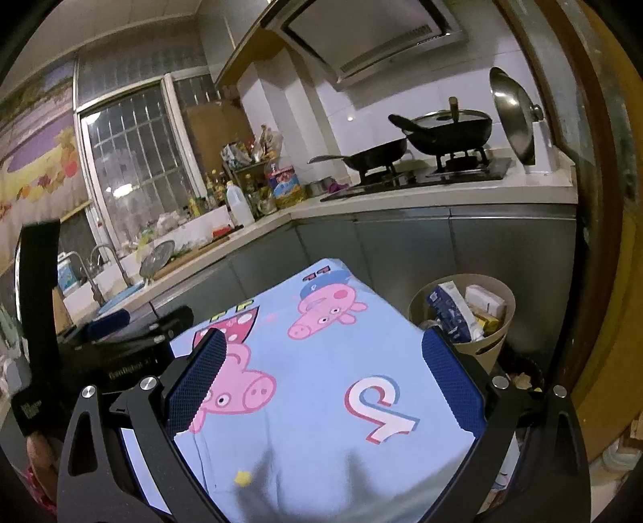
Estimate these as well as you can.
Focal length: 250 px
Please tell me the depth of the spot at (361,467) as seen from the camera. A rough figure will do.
~0.21 meters
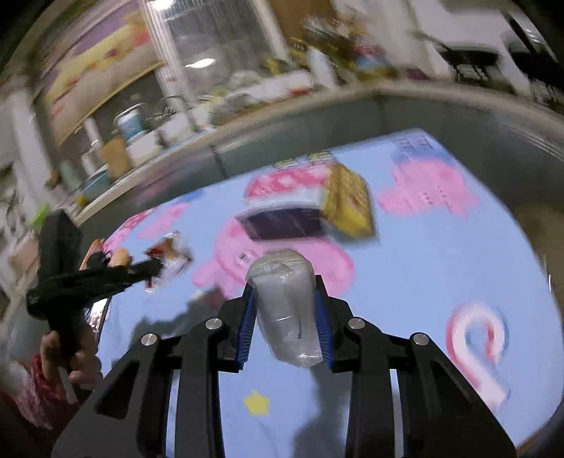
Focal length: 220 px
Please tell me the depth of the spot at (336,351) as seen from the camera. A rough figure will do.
~0.07 meters
